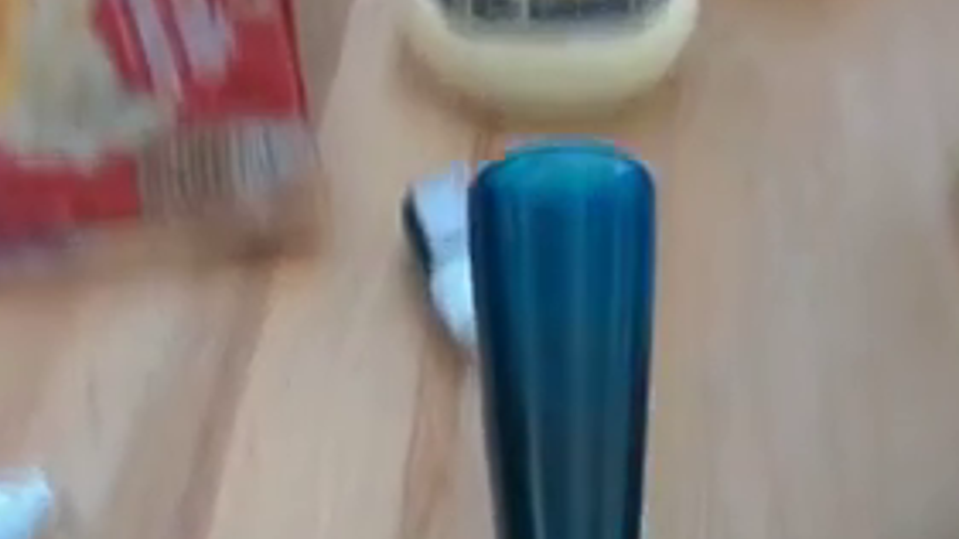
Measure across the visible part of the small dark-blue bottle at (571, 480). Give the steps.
Real span ≈ 1.4 cm
Endpoints: (494, 482), (644, 480)
Apparent span = sqrt((644 - 494)^2 + (482 - 480)^2) = 150 px
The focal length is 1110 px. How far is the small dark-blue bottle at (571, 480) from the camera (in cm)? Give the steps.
Distance = focal length * real span / apparent span = 1110 * 1.4 / 150 = 10.4 cm
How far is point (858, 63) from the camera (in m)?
0.317
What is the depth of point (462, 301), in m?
0.246
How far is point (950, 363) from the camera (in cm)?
25.5
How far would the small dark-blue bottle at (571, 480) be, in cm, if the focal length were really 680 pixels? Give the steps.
Distance = focal length * real span / apparent span = 680 * 1.4 / 150 = 6.3 cm
